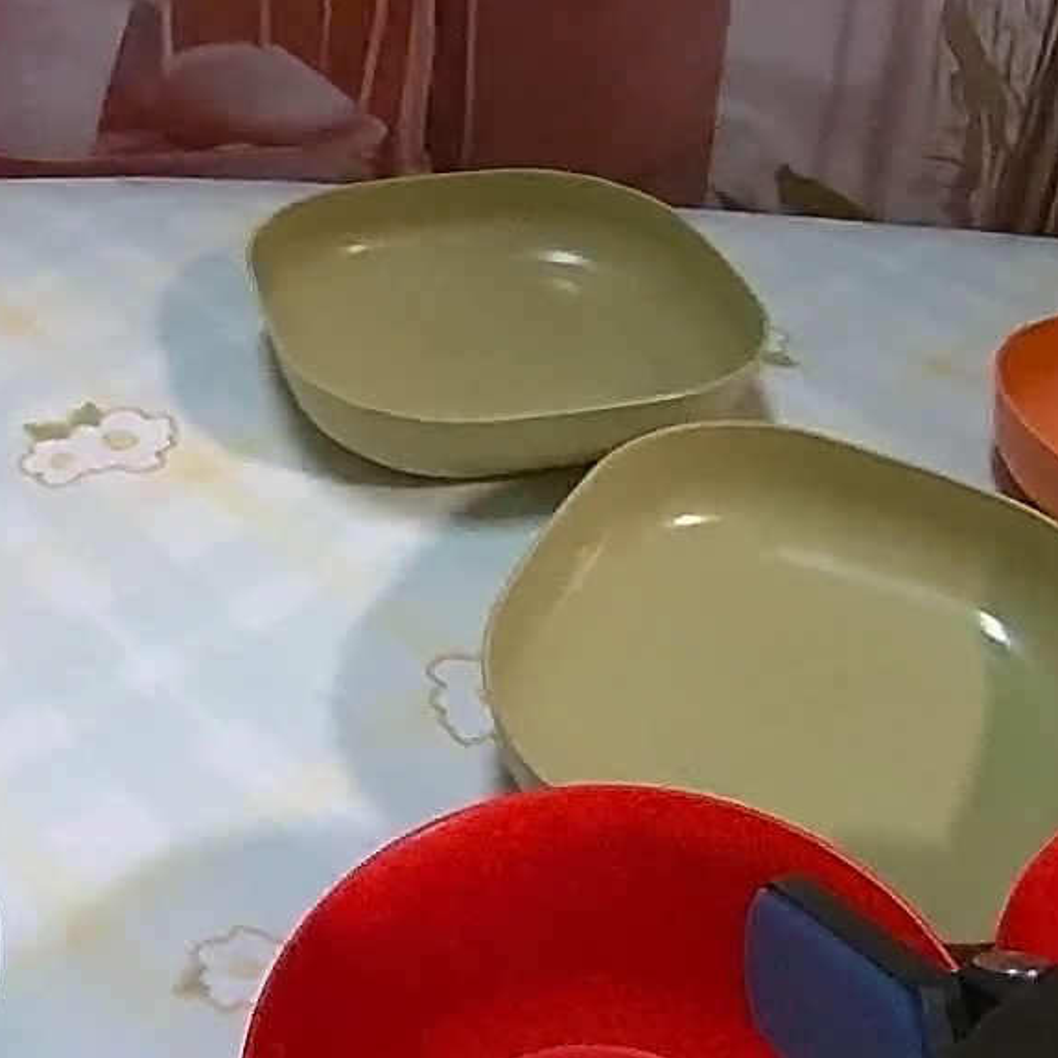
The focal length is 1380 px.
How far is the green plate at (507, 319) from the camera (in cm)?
41.8
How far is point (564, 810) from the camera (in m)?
0.229
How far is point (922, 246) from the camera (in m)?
0.500
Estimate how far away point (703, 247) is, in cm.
42.2
